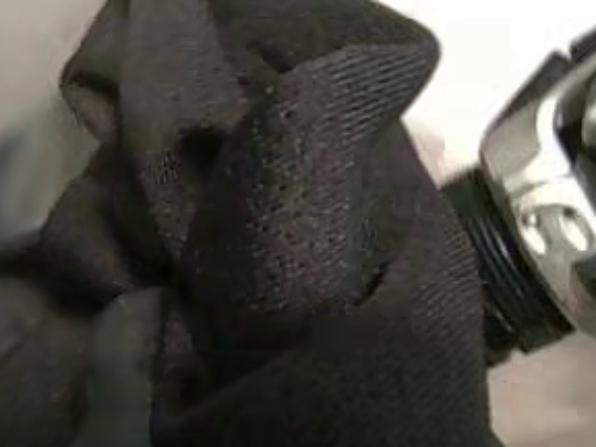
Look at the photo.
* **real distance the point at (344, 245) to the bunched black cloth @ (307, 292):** 0.006 metres
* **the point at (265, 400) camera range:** 0.062 metres
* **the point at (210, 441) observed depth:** 0.064 metres
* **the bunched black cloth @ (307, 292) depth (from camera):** 0.071 metres
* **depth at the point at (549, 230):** 0.200 metres
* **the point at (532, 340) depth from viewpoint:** 0.215 metres
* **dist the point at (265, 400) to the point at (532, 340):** 0.165 metres
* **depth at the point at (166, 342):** 0.083 metres
